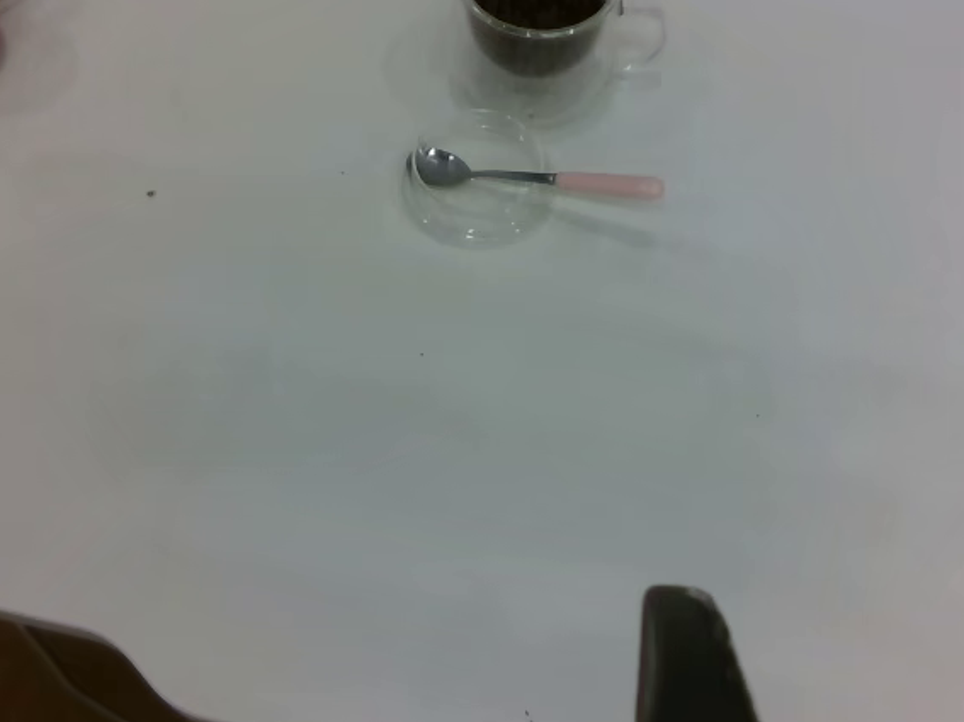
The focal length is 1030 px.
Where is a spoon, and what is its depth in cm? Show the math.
Location: (442, 170)
Edge pixels: (414, 166), (660, 181)
Apparent size = √((660 - 414)² + (181 - 166)²) = 246 px
Actual size ≈ 14.1 cm
Distance from the camera = focal length × actual size / apparent size = 1030 × 14.1 / 246 = 59.0 cm
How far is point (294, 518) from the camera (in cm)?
49.6
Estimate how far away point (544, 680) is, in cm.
46.0
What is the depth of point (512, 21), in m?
0.588
